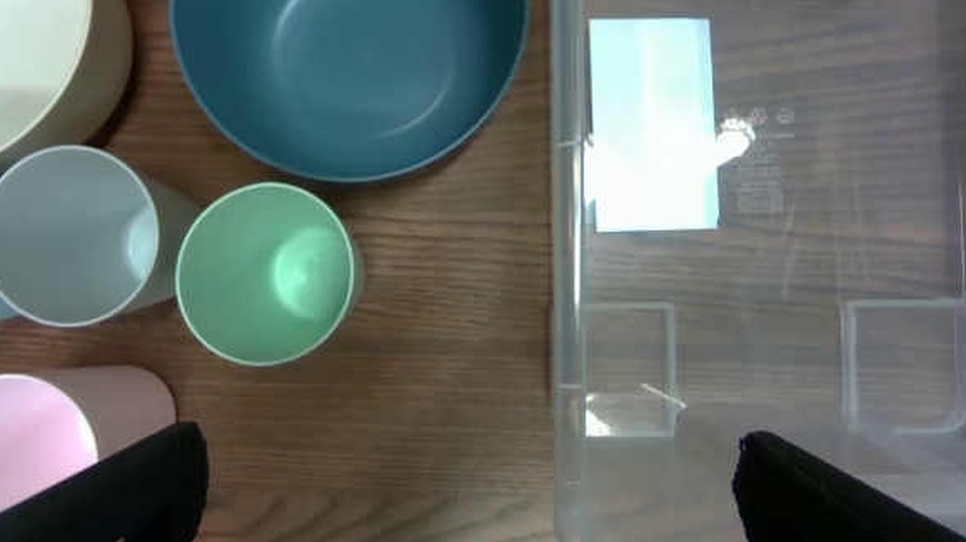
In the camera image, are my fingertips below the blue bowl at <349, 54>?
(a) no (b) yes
(b) yes
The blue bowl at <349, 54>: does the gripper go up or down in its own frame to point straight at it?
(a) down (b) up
(b) up
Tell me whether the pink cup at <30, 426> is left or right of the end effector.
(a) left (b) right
(a) left
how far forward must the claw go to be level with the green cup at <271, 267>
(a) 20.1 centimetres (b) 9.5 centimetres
(a) 20.1 centimetres
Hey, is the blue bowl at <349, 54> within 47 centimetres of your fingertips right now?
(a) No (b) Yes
(b) Yes
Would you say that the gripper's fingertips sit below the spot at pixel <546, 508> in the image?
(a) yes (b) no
(b) no
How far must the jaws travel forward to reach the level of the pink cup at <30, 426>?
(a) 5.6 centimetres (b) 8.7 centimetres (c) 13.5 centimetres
(c) 13.5 centimetres
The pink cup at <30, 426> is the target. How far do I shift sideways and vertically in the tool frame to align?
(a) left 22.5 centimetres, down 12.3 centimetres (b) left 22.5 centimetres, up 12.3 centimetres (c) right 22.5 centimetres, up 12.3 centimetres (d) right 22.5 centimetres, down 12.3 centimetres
(a) left 22.5 centimetres, down 12.3 centimetres
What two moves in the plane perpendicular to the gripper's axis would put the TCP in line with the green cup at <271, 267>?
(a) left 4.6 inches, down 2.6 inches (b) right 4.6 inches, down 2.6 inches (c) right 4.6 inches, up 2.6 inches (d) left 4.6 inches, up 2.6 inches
(a) left 4.6 inches, down 2.6 inches
